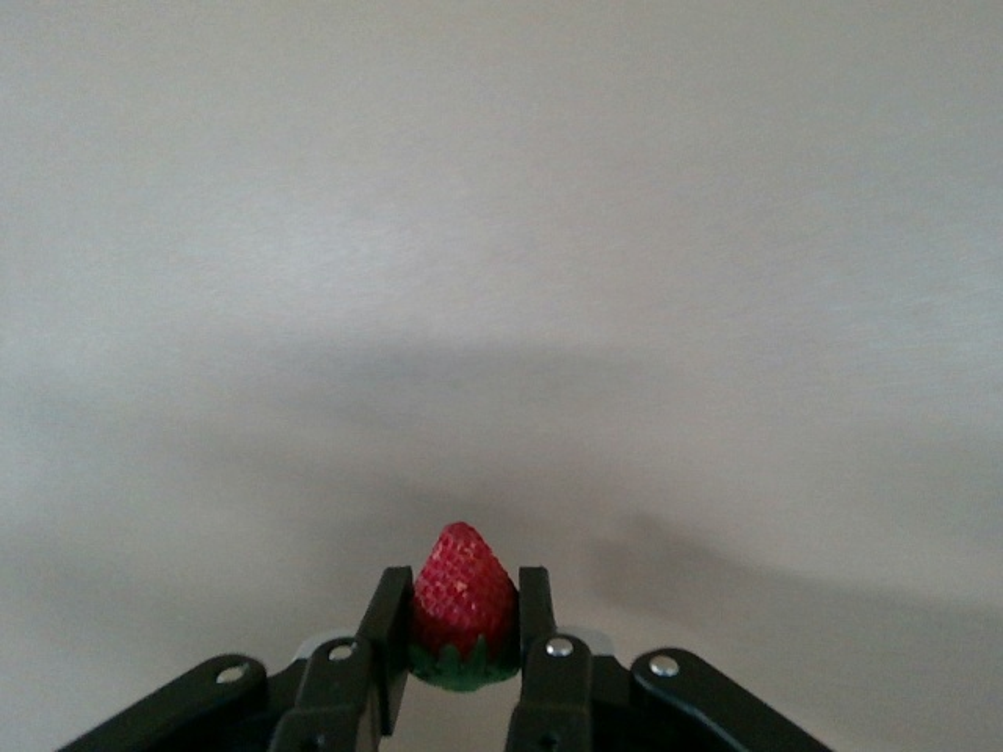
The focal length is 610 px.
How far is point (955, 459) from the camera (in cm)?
19.4
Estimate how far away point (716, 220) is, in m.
0.214
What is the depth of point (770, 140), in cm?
20.8
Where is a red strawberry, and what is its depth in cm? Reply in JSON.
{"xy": [464, 605], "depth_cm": 14.1}
